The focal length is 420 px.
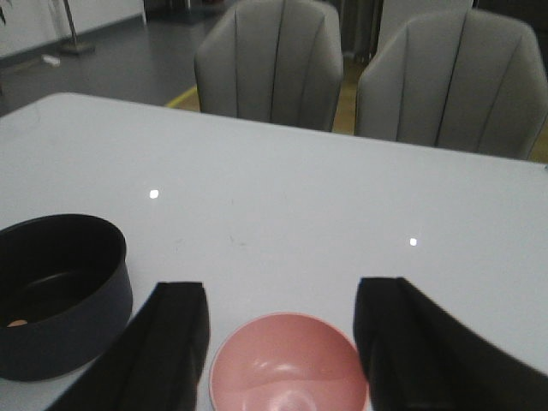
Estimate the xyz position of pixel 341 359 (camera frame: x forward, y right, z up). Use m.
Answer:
(0.395, 0.065, -0.152)

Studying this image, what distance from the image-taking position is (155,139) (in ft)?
2.854

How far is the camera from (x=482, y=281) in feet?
1.755

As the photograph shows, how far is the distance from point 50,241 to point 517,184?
0.721 m

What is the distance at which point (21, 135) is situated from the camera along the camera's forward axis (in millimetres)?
879

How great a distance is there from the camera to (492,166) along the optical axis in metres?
0.775

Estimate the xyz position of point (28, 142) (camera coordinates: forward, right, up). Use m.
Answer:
(0.854, -0.488, 0.106)

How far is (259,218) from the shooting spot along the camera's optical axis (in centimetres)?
64.5

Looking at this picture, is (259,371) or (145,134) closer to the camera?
(259,371)

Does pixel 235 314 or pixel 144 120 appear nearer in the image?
pixel 235 314

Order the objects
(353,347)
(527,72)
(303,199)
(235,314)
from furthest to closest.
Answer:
(527,72) > (303,199) > (235,314) > (353,347)

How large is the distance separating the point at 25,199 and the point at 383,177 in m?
0.599

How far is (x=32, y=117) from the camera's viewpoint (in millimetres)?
952

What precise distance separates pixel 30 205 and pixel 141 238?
21.6 cm

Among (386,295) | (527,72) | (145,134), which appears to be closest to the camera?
(386,295)

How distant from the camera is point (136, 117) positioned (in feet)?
3.143

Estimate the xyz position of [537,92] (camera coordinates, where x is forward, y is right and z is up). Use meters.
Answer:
(1.037, 0.647, 0.253)

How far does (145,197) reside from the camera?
2.278ft

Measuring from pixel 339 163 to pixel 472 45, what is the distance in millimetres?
651

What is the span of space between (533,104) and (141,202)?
0.958 metres

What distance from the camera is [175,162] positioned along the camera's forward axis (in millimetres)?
793

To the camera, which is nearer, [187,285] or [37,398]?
[187,285]

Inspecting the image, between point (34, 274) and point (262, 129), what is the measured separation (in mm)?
532
